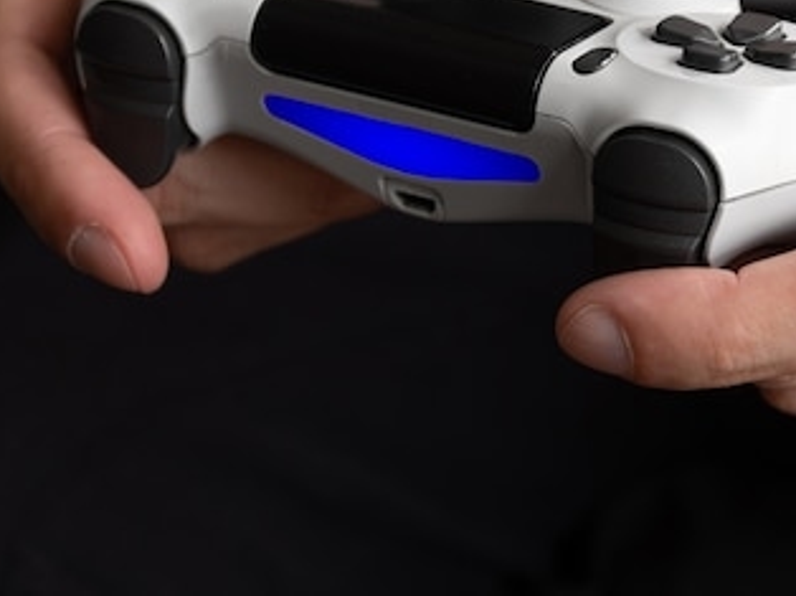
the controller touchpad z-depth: 51.0 centimeters
